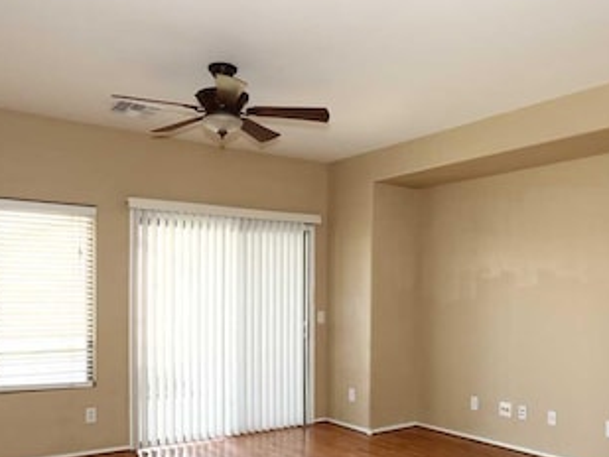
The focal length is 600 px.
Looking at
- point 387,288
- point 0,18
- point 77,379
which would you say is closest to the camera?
point 0,18

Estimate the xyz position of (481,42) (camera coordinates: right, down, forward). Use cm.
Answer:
(103, -105, 354)

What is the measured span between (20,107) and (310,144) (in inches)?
97.7

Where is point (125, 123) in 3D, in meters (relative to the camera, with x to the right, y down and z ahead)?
(-1.51, -0.87, 5.32)

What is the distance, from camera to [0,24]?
3.52m

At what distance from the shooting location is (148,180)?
5604mm

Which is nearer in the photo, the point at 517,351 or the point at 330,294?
the point at 517,351

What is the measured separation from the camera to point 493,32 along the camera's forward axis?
134 inches

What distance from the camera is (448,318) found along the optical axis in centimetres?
605

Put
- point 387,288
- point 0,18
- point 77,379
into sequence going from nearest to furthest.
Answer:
point 0,18 < point 77,379 < point 387,288

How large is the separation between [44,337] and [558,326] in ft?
14.2

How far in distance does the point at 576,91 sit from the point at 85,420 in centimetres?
468

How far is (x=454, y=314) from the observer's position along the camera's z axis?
5984mm

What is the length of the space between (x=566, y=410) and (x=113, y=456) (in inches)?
154

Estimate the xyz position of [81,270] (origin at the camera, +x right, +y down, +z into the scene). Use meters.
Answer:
(-1.89, 0.38, 5.23)

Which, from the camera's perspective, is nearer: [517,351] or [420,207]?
[517,351]

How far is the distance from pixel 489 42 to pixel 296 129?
2164mm

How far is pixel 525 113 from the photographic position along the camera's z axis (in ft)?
15.3

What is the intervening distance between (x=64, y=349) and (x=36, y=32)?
264 centimetres

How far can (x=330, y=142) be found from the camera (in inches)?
231

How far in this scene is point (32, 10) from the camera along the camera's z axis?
10.9 ft

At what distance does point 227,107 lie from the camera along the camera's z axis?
370 centimetres
